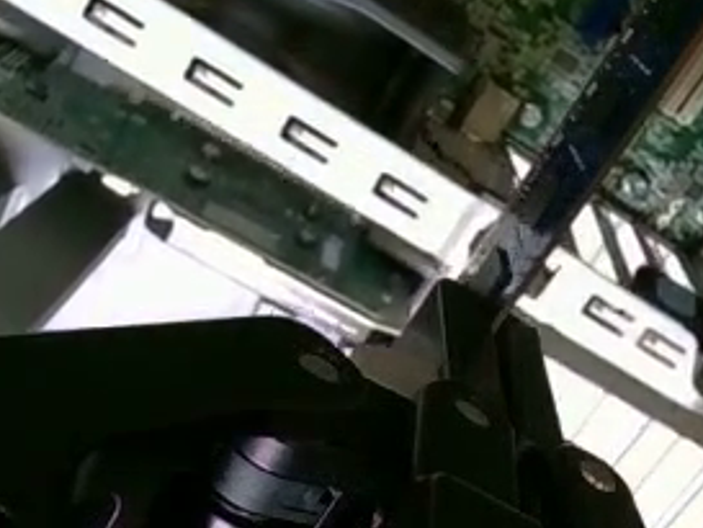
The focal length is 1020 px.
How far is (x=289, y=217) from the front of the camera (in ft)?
1.16

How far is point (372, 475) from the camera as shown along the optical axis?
0.11m

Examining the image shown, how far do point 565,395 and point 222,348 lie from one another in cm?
33.4

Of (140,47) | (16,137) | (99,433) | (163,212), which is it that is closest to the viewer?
(99,433)

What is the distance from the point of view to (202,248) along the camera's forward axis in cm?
32.7

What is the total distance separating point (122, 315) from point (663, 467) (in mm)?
237

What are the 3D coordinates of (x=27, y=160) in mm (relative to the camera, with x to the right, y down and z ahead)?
(-121, -37, 399)

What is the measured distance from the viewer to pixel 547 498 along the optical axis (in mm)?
113

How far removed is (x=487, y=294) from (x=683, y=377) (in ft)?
0.30

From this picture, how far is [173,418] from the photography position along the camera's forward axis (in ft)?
0.30

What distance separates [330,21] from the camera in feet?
0.74

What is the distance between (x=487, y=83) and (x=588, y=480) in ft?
0.79

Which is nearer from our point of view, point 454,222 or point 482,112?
point 454,222

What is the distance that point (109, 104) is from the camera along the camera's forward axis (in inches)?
13.80

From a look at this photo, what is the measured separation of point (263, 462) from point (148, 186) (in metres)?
0.23

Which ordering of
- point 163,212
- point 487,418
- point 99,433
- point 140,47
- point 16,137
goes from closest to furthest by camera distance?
point 99,433 → point 487,418 → point 140,47 → point 163,212 → point 16,137

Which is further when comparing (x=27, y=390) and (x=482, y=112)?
(x=482, y=112)

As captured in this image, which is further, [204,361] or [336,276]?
[336,276]

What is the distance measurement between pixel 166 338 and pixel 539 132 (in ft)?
0.93

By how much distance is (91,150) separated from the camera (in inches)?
12.65

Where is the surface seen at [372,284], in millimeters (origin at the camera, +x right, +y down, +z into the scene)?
(7, 7, 345)

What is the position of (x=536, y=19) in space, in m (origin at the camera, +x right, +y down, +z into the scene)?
(0.064, -0.083, 0.356)

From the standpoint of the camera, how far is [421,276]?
14.43 inches
